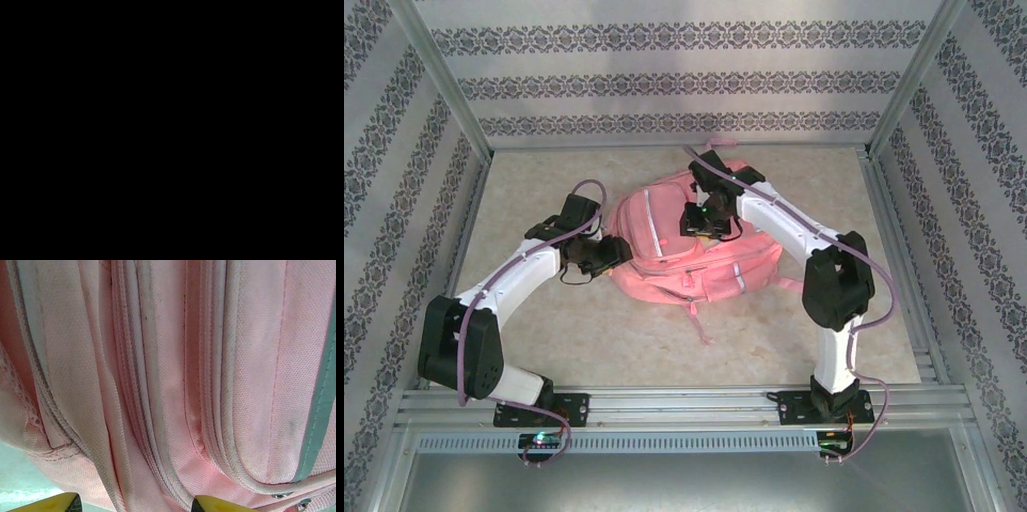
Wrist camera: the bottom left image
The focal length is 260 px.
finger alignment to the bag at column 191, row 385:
22 mm right / 37 mm up
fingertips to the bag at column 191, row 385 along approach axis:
29 mm
